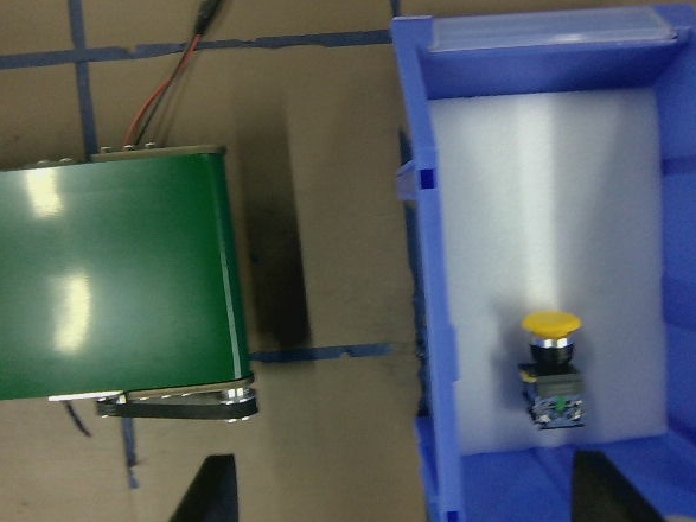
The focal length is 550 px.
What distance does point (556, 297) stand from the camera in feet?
1.330

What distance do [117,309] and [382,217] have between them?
7.79 inches

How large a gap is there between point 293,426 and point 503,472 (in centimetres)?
16.5

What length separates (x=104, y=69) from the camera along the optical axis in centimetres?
41.6

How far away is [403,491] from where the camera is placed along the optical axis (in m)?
0.448

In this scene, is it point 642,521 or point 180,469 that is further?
point 180,469

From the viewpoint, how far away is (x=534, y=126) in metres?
0.396

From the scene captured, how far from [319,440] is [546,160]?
278 millimetres

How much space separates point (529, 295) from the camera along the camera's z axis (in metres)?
0.406

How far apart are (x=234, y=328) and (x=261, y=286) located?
0.072 metres

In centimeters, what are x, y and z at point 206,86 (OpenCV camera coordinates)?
(-10.5, -13.1, 41.6)

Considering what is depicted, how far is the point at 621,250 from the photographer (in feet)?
1.318

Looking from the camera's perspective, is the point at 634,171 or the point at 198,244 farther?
the point at 634,171

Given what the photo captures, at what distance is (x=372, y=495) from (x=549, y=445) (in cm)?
14.6

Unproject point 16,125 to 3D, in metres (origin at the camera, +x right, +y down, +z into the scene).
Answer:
(-0.250, -0.102, 0.421)

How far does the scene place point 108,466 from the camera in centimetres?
44.9

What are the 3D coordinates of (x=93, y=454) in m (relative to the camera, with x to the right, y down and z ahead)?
(-0.206, 0.157, 0.448)

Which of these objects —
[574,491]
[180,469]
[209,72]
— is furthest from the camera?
[180,469]

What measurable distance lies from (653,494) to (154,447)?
1.215ft

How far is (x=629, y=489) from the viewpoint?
4.73 inches

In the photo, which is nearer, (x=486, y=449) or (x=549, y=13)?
(x=549, y=13)

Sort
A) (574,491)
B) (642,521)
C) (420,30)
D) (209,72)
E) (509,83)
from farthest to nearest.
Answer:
(209,72) → (509,83) → (420,30) → (574,491) → (642,521)

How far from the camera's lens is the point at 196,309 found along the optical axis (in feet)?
1.189
